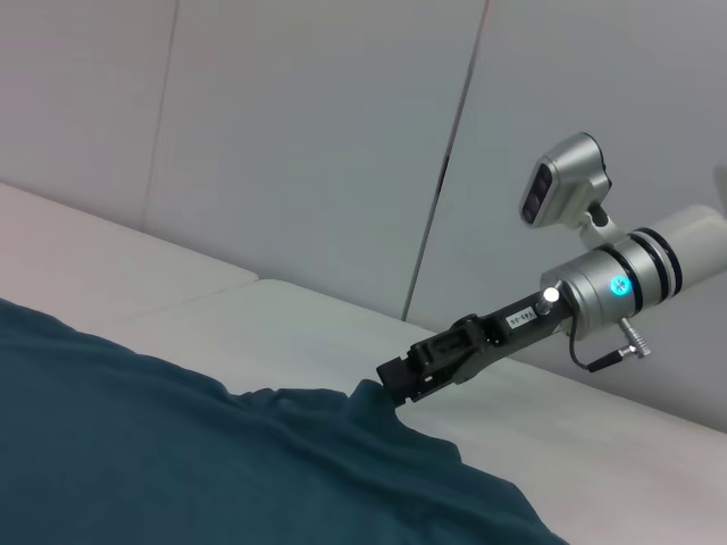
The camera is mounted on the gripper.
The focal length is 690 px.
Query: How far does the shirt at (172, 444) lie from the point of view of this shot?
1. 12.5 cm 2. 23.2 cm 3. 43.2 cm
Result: 3
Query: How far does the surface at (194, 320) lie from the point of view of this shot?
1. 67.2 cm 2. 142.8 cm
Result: 1
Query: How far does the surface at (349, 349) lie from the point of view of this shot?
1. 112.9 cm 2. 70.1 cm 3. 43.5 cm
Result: 2
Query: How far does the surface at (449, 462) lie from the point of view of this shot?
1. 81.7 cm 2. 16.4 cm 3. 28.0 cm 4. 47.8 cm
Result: 4
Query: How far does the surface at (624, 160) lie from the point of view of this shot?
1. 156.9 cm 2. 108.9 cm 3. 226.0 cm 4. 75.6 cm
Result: 4
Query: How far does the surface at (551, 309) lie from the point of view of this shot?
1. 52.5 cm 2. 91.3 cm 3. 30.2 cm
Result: 1
